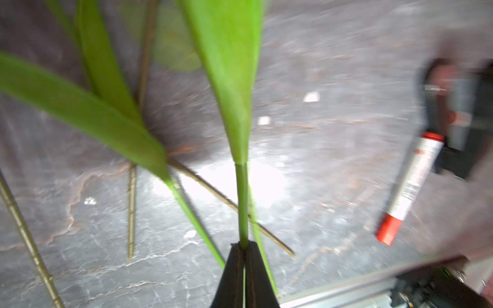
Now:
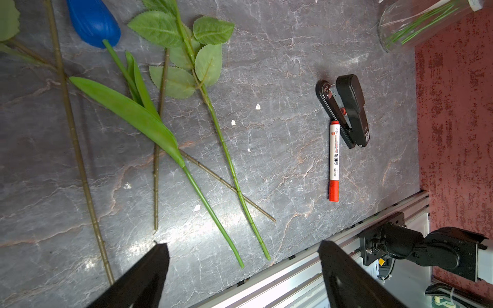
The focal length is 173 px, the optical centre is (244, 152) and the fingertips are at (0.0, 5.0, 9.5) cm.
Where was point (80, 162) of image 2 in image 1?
[11, 164]
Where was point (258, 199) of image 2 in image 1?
[278, 229]
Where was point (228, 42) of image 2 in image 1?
out of view
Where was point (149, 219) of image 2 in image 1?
[122, 242]
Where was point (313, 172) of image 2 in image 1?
[367, 200]
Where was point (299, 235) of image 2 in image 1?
[321, 271]
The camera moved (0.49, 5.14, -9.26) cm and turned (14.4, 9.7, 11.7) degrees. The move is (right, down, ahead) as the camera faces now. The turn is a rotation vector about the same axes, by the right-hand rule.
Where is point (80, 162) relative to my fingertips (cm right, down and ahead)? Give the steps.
Same point in image 1: (11, 164)
Lens distortion: small
Corrected for the turn = (11, 164) rotated by (-14.4, -9.7, -11.7) degrees = (-118, 296)
Shift in x = -118 - 80 = -198 px
Pixels from centre = -118 - 244 = -362 px
Depth = (focal length * move right - pixels from centre * move ahead) / shift = (173 * 0.49 - (-362) * (-9.26)) / (-198) = (84.77 - 3352.12) / (-198) = -3267.35 / (-198) = 16.5 cm
Right of the camera = (x - centre x) * depth / focal length = (80 - 244) * 16.5 / 173 = -15.6 cm
Down from the camera = (y - centre y) * depth / focal length = (162 - 152) * 16.5 / 173 = 1.0 cm
Offset = (right, down, depth) - fingertips = (-15.6, 1.0, 16.5) - (0.0, 5.0, 9.5) = (-15.6, -4.0, 7.0) cm
Between the fingers? no
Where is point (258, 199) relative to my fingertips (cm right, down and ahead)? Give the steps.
Same point in image 1: (278, 229)
Lens distortion: small
Corrected for the turn = (278, 229) rotated by (-14.4, -9.7, -11.7) degrees = (273, 278)
Shift in y = 278 - 199 = 79 px
Pixels from centre = 278 - 152 = 126 px
Depth = (focal length * move down - pixels from centre * move ahead) / shift = (173 * 5.14 - 126 * (-9.26)) / 79 = (889.22 - (-1166.76)) / 79 = 2055.98 / 79 = 26.0 cm
Right of the camera ≈ 2.2 cm
Down from the camera ≈ 6.5 cm
Offset = (right, down, depth) - fingertips = (2.2, 6.5, 26.0) - (0.0, 5.0, 9.5) = (2.2, 1.5, 16.5) cm
Between the fingers? no
